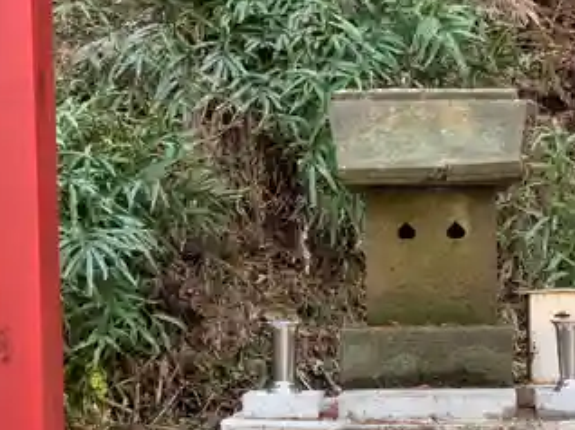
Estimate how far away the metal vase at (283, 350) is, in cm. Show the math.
Endpoints: (283, 317), (283, 391)
Real size ≈ 22.7 cm
Apparent size = 391 - 317 = 74 px
Focal length ≈ 1320 px
Depth = focal length * real size / apparent size = 1320 * 22.7 / 74 = 404.9 cm
